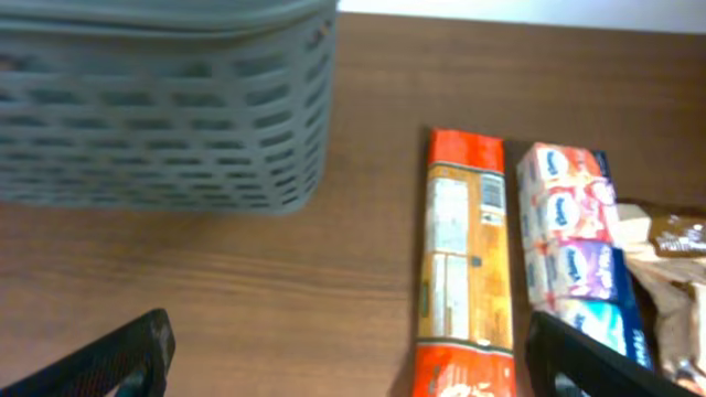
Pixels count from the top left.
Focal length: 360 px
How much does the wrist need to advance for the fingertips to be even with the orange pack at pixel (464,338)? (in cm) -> I'd say 15.6 cm.
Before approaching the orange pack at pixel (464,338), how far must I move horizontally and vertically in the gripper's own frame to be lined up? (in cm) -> It's 9.7 cm right and 16.4 cm down.
